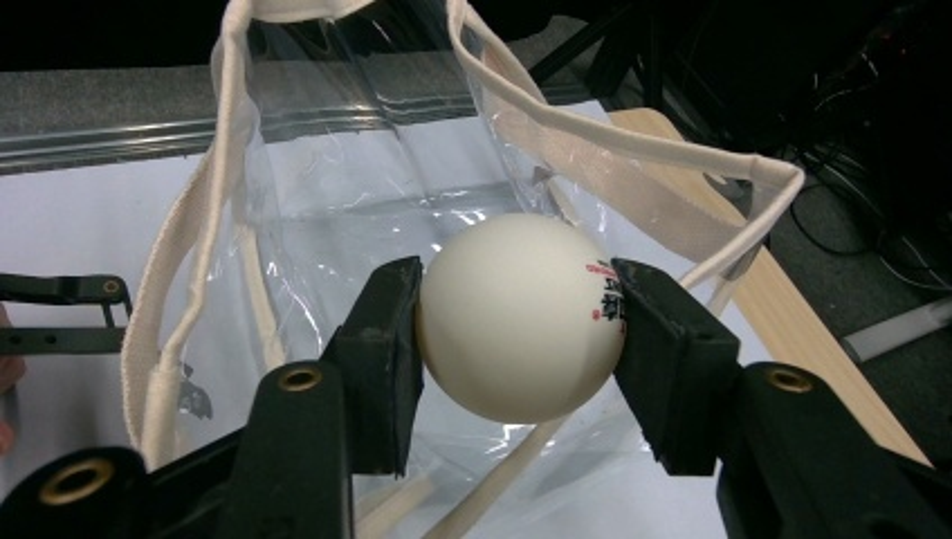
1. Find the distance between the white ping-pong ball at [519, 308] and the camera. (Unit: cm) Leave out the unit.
8.4
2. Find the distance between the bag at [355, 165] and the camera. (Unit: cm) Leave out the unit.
37.6
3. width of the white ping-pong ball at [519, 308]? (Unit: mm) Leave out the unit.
37
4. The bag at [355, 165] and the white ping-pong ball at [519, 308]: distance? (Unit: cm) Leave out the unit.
32.0
